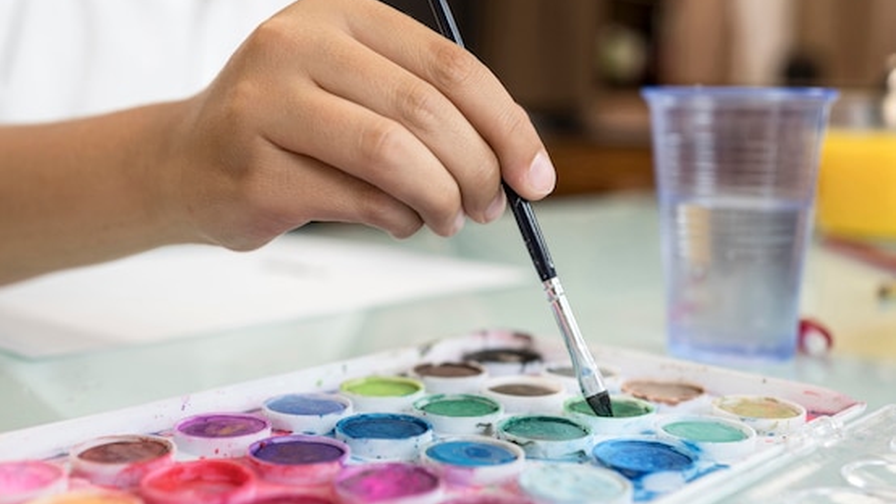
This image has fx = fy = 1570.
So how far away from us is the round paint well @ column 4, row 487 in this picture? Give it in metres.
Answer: 0.374
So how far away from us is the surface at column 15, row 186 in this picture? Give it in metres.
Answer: 0.549
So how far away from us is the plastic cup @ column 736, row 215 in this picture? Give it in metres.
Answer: 0.539
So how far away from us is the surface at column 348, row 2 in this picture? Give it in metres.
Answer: 0.464
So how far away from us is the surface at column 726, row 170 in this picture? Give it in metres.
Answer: 0.540
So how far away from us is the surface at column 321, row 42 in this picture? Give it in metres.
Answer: 0.452
